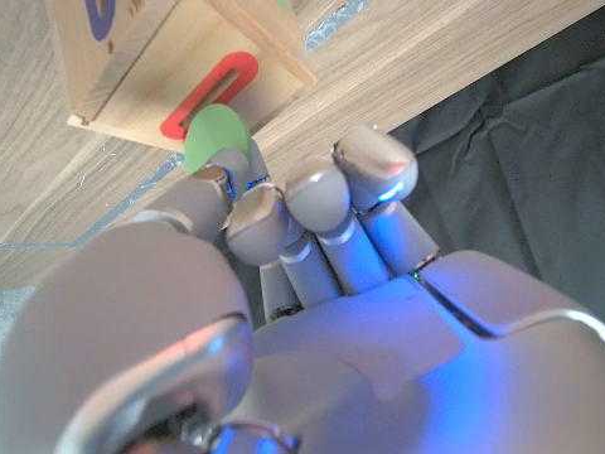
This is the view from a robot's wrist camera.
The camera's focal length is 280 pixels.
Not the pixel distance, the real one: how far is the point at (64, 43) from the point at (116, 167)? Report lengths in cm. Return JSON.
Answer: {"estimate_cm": 20.4}
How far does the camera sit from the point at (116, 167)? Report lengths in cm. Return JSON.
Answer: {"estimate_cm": 32.0}
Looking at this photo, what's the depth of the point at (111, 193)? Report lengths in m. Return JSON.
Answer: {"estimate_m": 0.363}
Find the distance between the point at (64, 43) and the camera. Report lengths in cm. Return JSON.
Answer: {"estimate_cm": 13.9}
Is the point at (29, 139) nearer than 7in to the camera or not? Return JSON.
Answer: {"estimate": false}
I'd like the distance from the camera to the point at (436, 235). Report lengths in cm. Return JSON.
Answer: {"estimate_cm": 47.8}
